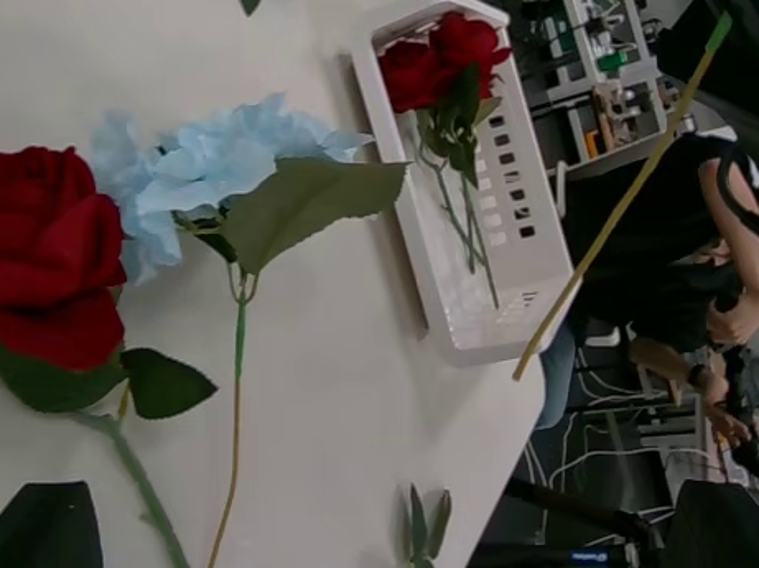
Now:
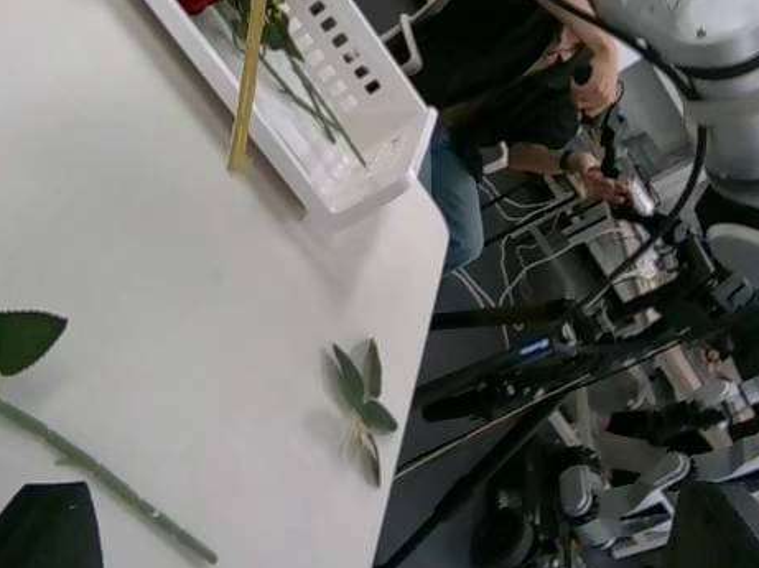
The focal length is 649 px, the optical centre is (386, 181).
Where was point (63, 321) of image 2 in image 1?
[213, 388]
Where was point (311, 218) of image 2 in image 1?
[430, 341]
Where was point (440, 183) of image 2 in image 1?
hidden
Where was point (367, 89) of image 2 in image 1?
[521, 232]
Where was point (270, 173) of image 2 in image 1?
[408, 284]
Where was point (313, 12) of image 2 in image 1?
[497, 143]
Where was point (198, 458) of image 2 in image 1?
[257, 562]
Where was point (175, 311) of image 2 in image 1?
[287, 396]
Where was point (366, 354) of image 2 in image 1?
[436, 506]
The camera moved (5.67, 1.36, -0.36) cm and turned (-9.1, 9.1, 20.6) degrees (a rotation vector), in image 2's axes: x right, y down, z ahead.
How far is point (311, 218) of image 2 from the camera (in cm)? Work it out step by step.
In image 1: (430, 341)
Lens distortion: small
Without the rotation = (430, 341) rotated by (9.1, -9.1, -20.6) degrees = (363, 230)
Shift in x = 363 - 311 = 52 px
Pixels from centre = 363 - 386 = -23 px
Depth = (focal length * move right - pixels from centre * move ahead) / shift = (649 * 5.67 - (-23) * (-0.36)) / 52 = (3679.83 - 8.28) / 52 = 3671.55 / 52 = 70.6 cm
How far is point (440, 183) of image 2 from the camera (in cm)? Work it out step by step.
In image 1: hidden, so can't triangulate
Estimated depth ~ 165.5 cm
